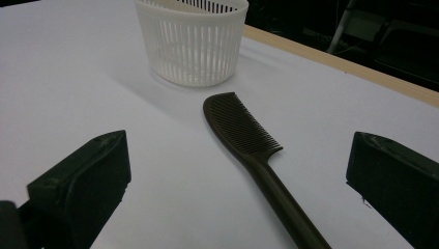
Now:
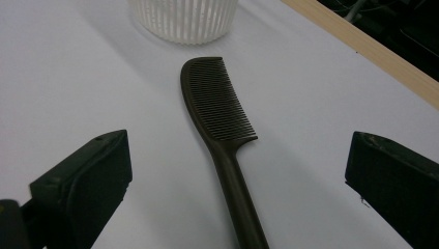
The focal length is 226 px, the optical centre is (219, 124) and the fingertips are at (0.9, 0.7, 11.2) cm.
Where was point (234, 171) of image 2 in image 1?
[270, 175]
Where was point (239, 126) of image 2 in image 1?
[264, 141]
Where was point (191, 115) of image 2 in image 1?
[219, 138]
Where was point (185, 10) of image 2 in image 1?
[195, 62]
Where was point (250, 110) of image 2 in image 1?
[269, 128]
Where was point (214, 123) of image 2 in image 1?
[242, 141]
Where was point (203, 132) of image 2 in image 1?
[234, 148]
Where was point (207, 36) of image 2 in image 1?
[217, 78]
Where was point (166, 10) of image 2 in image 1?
[180, 65]
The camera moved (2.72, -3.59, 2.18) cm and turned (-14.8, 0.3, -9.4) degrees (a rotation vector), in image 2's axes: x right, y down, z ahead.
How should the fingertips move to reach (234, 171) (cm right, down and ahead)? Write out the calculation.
Same point in image 1: (270, 175)
Lens distortion: small
With the camera's turn undone = (270, 175) rotated by (14.8, -0.3, 9.4) degrees = (263, 123)
Disparity in y = 123 - 171 = -48 px
Pixels from centre = 123 - 124 = -1 px
Depth = (focal length * move down - pixels from centre * move ahead) / disparity = (226 * (-3.59) - (-1) * 2.18) / (-48) = (-811.34 - (-2.18)) / (-48) = -809.16 / (-48) = 16.9 cm
Right of the camera = (x - centre x) * depth / focal length = (234 - 219) * 16.9 / 226 = 1.1 cm
Down from the camera = (y - centre y) * depth / focal length = (171 - 124) * 16.9 / 226 = 3.5 cm
Offset = (right, down, depth) - fingertips = (1.1, 3.5, 16.9) - (0.9, 0.7, 11.2) = (0.2, 2.8, 5.7) cm
Between the fingers? no
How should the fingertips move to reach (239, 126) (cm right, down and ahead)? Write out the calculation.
Same point in image 1: (264, 141)
Lens distortion: small
With the camera's turn undone = (264, 141) rotated by (14.8, -0.3, 9.4) degrees = (265, 90)
Disparity in y = 90 - 126 = -36 px
Pixels from centre = 90 - 124 = -34 px
Depth = (focal length * move down - pixels from centre * move ahead) / disparity = (226 * (-3.59) - (-34) * 2.18) / (-36) = (-811.34 - (-74.12)) / (-36) = -737.22 / (-36) = 20.5 cm
Right of the camera = (x - centre x) * depth / focal length = (239 - 219) * 20.5 / 226 = 1.8 cm
Down from the camera = (y - centre y) * depth / focal length = (126 - 124) * 20.5 / 226 = 0.2 cm
Offset = (right, down, depth) - fingertips = (1.8, 0.2, 20.5) - (0.9, 0.7, 11.2) = (0.9, -0.5, 9.3) cm
Between the fingers? no
